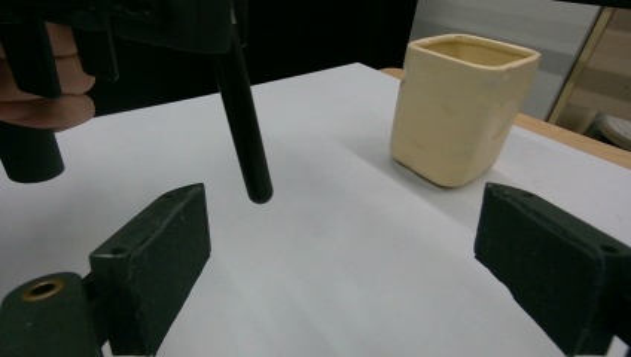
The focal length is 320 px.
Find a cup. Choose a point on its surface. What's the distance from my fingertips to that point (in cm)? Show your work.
Where the fingertips would meet: pixel (340, 203), depth ≈ 11.2 cm
Cup: pixel (469, 72), depth ≈ 22.4 cm
Ahead = object depth - fingertip depth = 22.4 - 11.2 = 11.2 cm
Right of the fingertips ≈ 9.9 cm
Down from the fingertips ≈ -8.3 cm
Distance = √(ahead² + right² + down²) = √(11.2² + 9.9² + (-8.3)²) = 17.1 cm
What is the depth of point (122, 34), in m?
0.108
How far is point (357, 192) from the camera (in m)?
0.281
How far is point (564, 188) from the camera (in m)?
0.294
